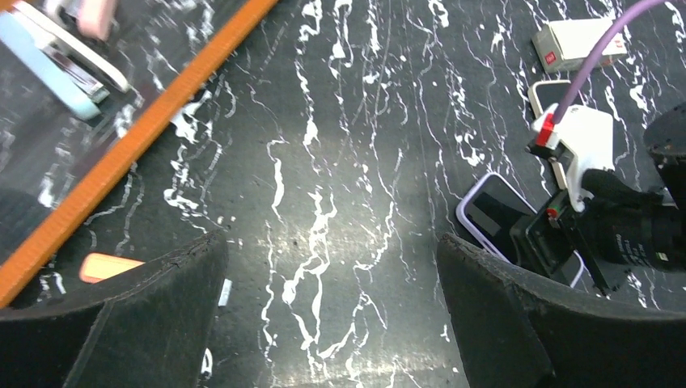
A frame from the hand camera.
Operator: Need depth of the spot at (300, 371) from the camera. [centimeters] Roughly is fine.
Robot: Close to 31 centimeters.
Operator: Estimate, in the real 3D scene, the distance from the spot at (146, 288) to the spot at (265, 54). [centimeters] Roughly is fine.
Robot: Approximately 34 centimeters.
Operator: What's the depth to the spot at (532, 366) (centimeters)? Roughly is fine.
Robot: Around 8 centimeters.
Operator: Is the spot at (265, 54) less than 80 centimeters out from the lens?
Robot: Yes.
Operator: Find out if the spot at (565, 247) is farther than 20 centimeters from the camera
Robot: Yes.
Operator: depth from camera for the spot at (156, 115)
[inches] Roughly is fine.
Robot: Roughly 12 inches.
